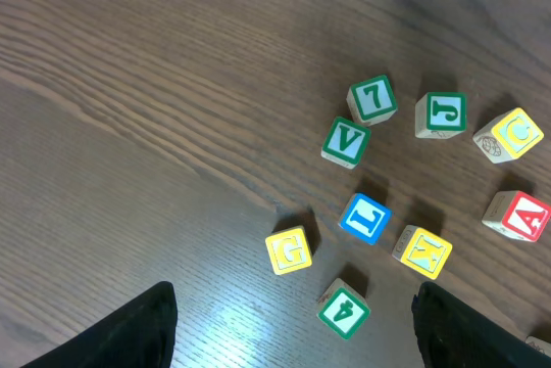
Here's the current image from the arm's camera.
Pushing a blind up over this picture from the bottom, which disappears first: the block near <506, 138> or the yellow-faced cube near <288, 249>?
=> The yellow-faced cube.
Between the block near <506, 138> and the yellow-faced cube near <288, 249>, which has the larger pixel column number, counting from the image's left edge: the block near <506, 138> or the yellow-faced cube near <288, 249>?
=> The block.
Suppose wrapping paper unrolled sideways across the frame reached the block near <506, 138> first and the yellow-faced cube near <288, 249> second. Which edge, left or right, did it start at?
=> Right.
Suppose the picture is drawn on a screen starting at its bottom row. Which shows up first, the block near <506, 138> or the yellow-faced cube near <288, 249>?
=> The yellow-faced cube.
